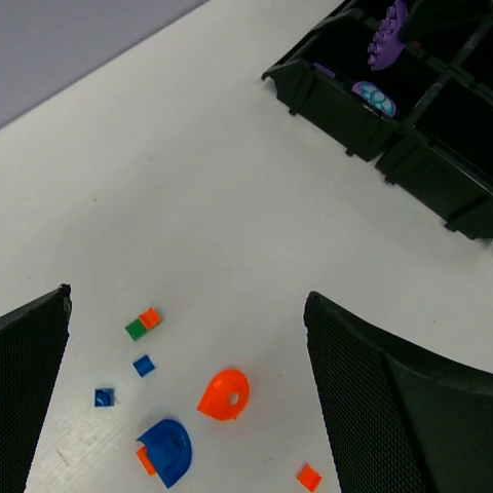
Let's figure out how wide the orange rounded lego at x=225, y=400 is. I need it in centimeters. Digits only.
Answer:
3.8
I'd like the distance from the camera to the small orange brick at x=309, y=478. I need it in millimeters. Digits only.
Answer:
362
